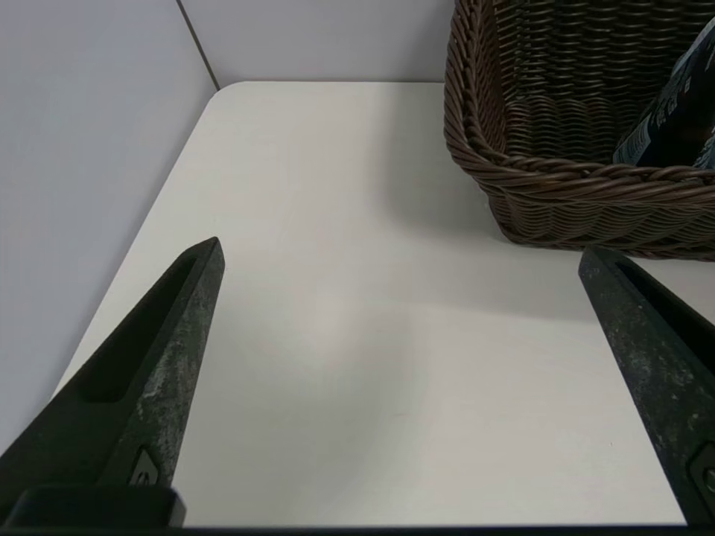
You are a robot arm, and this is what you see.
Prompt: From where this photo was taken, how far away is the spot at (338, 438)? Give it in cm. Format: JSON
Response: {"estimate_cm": 25}

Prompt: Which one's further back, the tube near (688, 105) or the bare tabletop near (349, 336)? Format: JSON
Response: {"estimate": "bare tabletop"}

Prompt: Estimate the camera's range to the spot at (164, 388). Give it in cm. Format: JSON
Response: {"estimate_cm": 8}

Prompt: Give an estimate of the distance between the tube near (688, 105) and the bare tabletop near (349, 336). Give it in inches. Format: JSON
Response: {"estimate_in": 8}

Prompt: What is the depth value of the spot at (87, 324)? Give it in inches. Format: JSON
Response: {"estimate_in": 13}

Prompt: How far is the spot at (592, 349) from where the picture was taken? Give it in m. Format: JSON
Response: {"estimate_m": 0.26}

